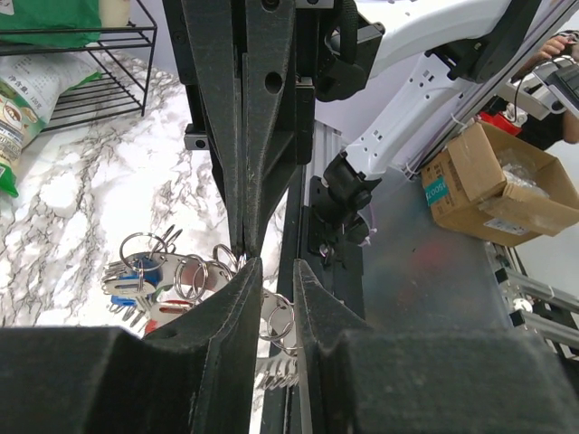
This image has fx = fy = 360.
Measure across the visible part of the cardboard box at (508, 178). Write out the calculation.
Real size ≈ 24.9 cm
Edges: (479, 237), (526, 144)
Apparent size = √((526 - 479)² + (237 - 144)²) = 104 px
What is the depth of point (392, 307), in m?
0.630
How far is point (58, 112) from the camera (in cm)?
56.1
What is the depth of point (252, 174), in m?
0.158
